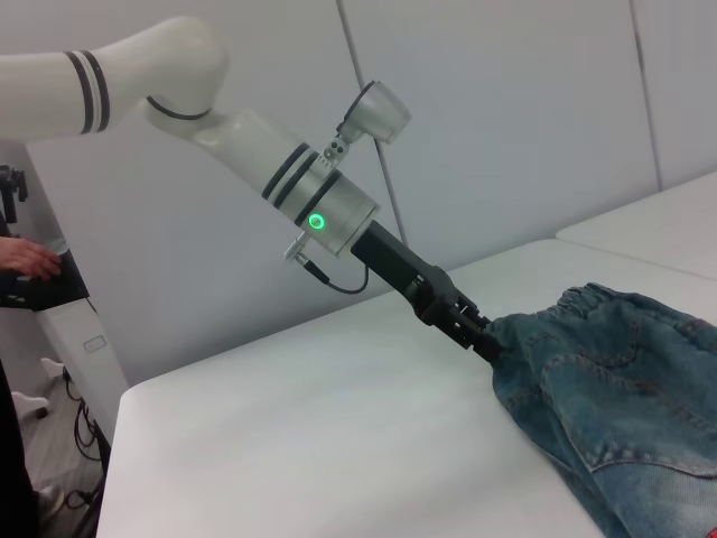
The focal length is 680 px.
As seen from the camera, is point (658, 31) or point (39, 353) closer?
point (658, 31)

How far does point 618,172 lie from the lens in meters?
0.942

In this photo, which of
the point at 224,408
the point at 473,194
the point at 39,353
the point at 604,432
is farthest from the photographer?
the point at 39,353

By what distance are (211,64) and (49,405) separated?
2.880 metres

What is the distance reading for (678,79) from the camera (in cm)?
92.0

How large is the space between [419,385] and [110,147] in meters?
0.445

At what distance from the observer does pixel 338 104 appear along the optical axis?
0.824 m

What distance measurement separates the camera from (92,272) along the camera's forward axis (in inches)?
32.02

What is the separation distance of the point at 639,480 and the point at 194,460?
15.19 inches

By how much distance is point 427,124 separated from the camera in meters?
0.857

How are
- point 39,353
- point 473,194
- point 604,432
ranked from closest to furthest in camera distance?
point 604,432
point 473,194
point 39,353

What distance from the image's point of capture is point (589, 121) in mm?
908

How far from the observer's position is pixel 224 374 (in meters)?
0.796

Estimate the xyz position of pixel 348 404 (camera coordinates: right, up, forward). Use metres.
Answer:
(-0.016, -0.123, 0.629)

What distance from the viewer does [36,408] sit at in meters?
2.927

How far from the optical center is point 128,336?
0.848 m

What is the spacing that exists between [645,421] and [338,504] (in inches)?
8.39

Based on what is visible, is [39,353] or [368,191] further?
[39,353]

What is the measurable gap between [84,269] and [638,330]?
61.7cm

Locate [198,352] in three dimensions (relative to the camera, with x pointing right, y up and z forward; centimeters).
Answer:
(-21.5, -10.5, 87.5)

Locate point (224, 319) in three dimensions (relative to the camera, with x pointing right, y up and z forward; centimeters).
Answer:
(-18.1, -6.3, 86.9)

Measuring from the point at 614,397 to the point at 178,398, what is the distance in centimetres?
49.0

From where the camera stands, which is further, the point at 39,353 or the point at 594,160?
the point at 39,353
